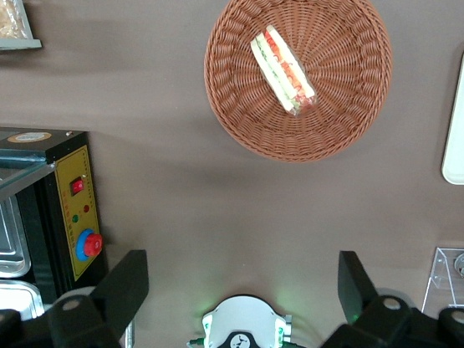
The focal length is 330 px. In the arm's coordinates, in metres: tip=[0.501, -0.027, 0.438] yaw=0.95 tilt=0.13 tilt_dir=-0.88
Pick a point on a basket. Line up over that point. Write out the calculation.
Basket: at (350, 114)
Spot straight below the gripper: (269, 110)
Error right in the image ≈ 0.139 m
Error up in the image ≈ -0.004 m
Image right, in the arm's axes = (cos(yaw), sin(yaw)) = (cos(0.95), sin(0.95)) = (0.582, 0.813)
Image up, in the arm's axes = (-sin(yaw), cos(yaw)) = (-0.813, 0.582)
Move = error right × image right + error up × image up = 0.139 × (0.582, 0.813) + (-0.004) × (-0.813, 0.582) = (0.084, 0.111) m
New position = tip + move = (0.501, -0.027) + (0.084, 0.111) = (0.585, 0.084) m
Distance to move = √(0.084² + 0.111²) = 0.139 m
Lined up already (within 0.02 m)? 0.139 ≥ 0.02, so no
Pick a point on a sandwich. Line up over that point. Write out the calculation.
Sandwich: at (282, 69)
Spot straight below the gripper: (269, 110)
Error right in the image ≈ 0.022 m
Error up in the image ≈ 0.074 m
Image right, in the arm's axes = (cos(yaw), sin(yaw)) = (cos(0.95), sin(0.95)) = (0.582, 0.813)
Image up, in the arm's axes = (-sin(yaw), cos(yaw)) = (-0.813, 0.582)
Move = error right × image right + error up × image up = 0.022 × (0.582, 0.813) + 0.074 × (-0.813, 0.582) = (-0.047, 0.061) m
New position = tip + move = (0.501, -0.027) + (-0.047, 0.061) = (0.454, 0.034) m
Distance to move = √((-0.047)² + 0.061²) = 0.077 m
Lined up already (within 0.02 m)? 0.077 ≥ 0.02, so no
